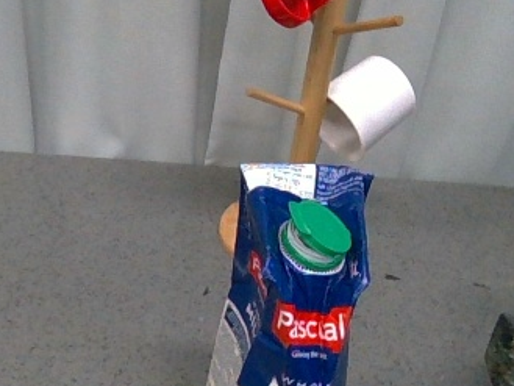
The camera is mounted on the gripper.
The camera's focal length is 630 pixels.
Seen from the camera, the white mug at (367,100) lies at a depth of 517mm.
